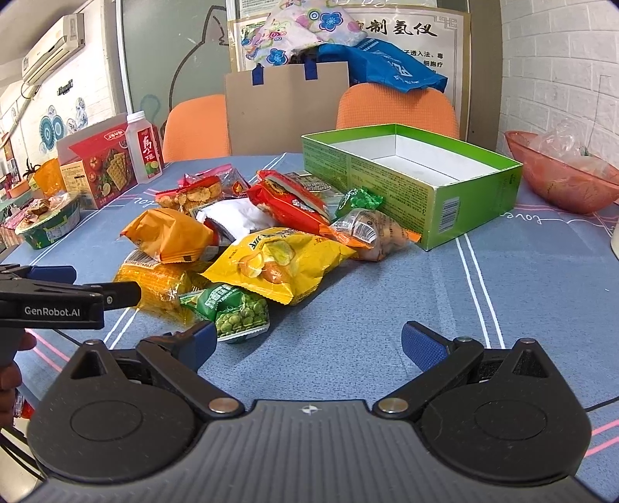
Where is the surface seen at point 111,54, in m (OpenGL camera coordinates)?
(-1.141, 1.129, -1.040)

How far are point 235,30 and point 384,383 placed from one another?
1.289 metres

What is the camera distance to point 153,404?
0.166 feet

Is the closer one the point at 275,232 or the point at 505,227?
the point at 275,232

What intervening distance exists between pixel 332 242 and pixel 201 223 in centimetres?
11.6

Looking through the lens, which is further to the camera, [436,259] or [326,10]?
[326,10]

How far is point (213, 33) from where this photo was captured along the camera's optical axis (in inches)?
37.61

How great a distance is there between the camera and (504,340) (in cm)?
17.6

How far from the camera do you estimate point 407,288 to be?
235mm

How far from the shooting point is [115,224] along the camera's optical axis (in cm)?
38.6

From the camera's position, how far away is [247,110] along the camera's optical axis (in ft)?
2.848

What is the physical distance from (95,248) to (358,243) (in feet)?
1.181

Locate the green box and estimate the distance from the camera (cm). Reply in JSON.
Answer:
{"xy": [444, 201], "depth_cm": 24.9}

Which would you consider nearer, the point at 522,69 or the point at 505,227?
the point at 505,227

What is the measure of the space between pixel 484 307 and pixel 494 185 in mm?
161

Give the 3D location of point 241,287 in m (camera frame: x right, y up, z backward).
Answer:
(-0.051, -0.025, -0.204)

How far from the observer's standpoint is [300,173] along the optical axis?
416mm

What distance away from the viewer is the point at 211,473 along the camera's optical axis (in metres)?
0.036
